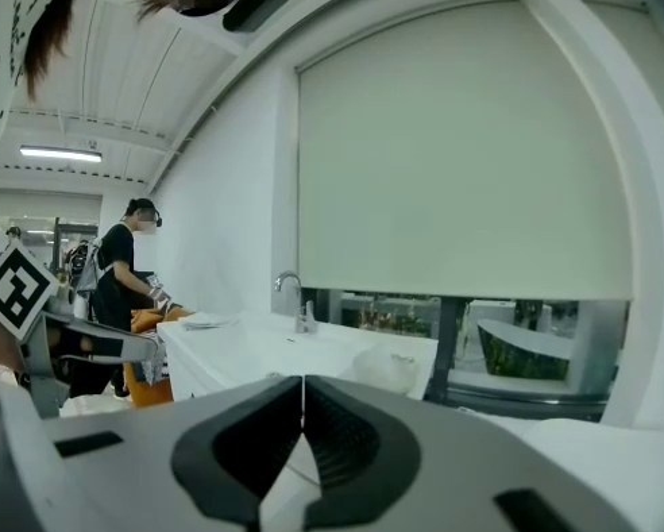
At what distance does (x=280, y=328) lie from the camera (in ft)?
2.792

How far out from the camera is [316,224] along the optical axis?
3.551 feet

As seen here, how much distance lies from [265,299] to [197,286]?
37.68 inches

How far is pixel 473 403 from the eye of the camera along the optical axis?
2.414 feet

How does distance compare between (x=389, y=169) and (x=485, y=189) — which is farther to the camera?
(x=389, y=169)

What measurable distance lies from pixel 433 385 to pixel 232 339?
91.2 centimetres

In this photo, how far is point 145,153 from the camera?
6.811ft

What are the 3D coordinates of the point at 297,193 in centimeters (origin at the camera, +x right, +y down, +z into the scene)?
(-19.2, -41.8, 113.0)

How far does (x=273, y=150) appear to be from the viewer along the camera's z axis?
3.432 ft

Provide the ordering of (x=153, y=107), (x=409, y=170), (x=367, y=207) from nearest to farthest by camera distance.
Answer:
(x=409, y=170)
(x=367, y=207)
(x=153, y=107)

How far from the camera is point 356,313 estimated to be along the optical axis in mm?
1389

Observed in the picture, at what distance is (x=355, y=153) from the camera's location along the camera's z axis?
0.959 metres

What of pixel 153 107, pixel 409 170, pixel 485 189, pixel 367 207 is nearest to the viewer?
pixel 485 189

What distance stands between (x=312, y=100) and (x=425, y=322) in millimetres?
1526

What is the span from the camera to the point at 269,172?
105.3 centimetres

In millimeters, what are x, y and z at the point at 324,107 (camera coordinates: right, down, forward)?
(-21, -959, 1063)

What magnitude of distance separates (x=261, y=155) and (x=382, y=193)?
2.512 feet

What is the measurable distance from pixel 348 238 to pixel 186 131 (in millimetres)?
2348

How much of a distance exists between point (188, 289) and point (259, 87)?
1.863 metres

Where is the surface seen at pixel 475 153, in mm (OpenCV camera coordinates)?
(573, -438, 676)

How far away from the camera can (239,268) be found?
3.866ft

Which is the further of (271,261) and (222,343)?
(271,261)

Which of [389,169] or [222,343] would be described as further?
[389,169]
